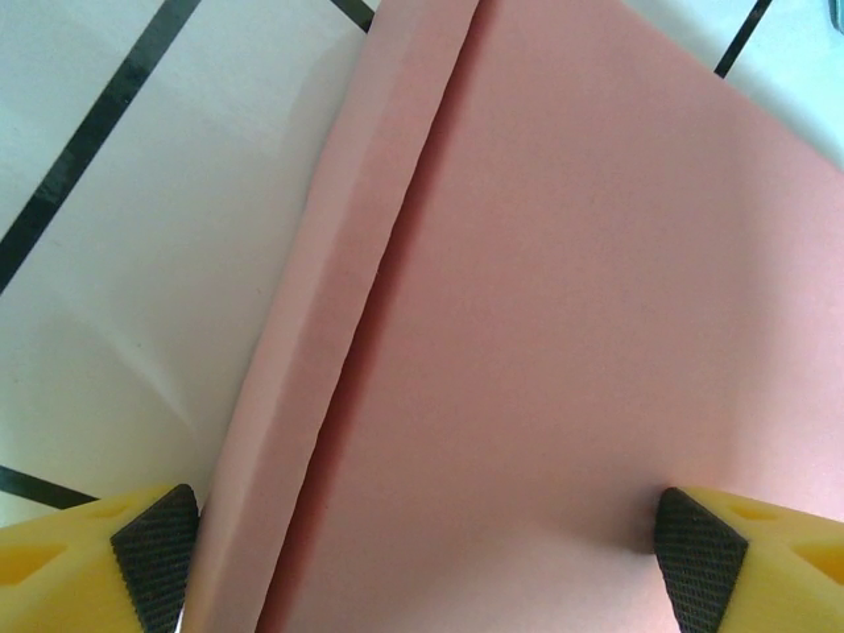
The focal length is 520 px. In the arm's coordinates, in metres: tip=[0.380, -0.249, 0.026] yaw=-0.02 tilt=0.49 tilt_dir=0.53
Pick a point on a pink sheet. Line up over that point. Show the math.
Pink sheet: pixel (569, 292)
Going straight down, the gripper lands at: (426, 508)
Error right in the picture ≈ 0.034 m
Error up in the picture ≈ 0.037 m
Picture right, in the arm's axes = (cos(yaw), sin(yaw)) = (cos(-0.02), sin(-0.02)) = (1.000, -0.020)
Picture up, in the arm's axes = (-sin(yaw), cos(yaw)) = (0.020, 1.000)
Move = error right × picture right + error up × picture up = 0.034 × (1.000, -0.020) + 0.037 × (0.020, 1.000) = (0.035, 0.036) m
New position = tip + move = (0.380, -0.249) + (0.035, 0.036) = (0.415, -0.213) m
Length of the move = √(0.035² + 0.036²) = 0.050 m
Lined up already (within 0.02 m)? 0.050 ≥ 0.02, so no
